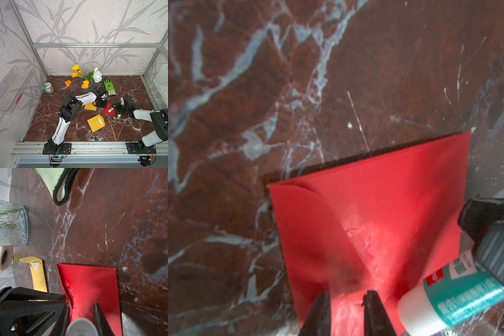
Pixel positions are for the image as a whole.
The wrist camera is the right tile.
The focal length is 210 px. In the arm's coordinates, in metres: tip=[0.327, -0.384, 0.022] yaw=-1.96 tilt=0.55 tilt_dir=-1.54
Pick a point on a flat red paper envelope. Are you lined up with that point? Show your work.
Flat red paper envelope: pixel (390, 195)
Going straight down, the gripper lands at: (340, 292)
Error right in the image: about 0.027 m
Error up in the image: about 0.040 m
Image right, in the arm's axes = (cos(yaw), sin(yaw)) = (cos(-1.96), sin(-1.96)) = (-0.379, -0.925)
Image up, in the arm's axes = (-sin(yaw), cos(yaw)) = (0.925, -0.379)
Move = error right * image right + error up * image up = 0.027 * (-0.379, -0.925) + 0.040 * (0.925, -0.379) = (0.027, -0.040) m
Target = tip + move = (0.327, -0.384) + (0.027, -0.040) = (0.354, -0.424) m
Distance to move = sqrt(0.027^2 + (-0.040)^2) = 0.048 m
Lined up (within 0.02 m)? 0.048 >= 0.02, so no
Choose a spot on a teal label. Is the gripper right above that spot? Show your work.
Teal label: pixel (453, 300)
Going straight down, the gripper lands at: (340, 292)
Error right in the image: about 0.044 m
Error up in the image: about -0.002 m
Image right, in the arm's axes = (cos(yaw), sin(yaw)) = (cos(-1.96), sin(-1.96)) = (-0.379, -0.925)
Image up, in the arm's axes = (-sin(yaw), cos(yaw)) = (0.925, -0.379)
Move = error right * image right + error up * image up = 0.044 * (-0.379, -0.925) + (-0.002) * (0.925, -0.379) = (-0.019, -0.040) m
Target = tip + move = (0.327, -0.384) + (-0.019, -0.040) = (0.308, -0.424) m
Distance to move = sqrt((-0.019)^2 + (-0.040)^2) = 0.044 m
Lined up (within 0.02 m)? 0.044 >= 0.02, so no
